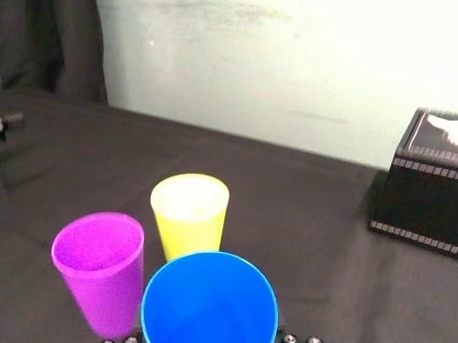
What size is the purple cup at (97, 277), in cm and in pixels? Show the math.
Physical size ≈ 9.3 cm
Edge pixels: (97, 213), (97, 333)
Apparent size = 333 − 213 = 120 px
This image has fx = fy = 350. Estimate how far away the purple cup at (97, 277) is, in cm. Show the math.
Distance = focal length × physical size ÷ apparent size = 350 × 9.3 ÷ 120 = 27.1 cm
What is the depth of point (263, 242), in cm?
35.7
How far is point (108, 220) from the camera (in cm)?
26.8
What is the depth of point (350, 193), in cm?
42.3
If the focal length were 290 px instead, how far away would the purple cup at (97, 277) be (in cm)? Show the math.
Distance = focal length × physical size ÷ apparent size = 290 × 9.3 ÷ 120 = 22.5 cm
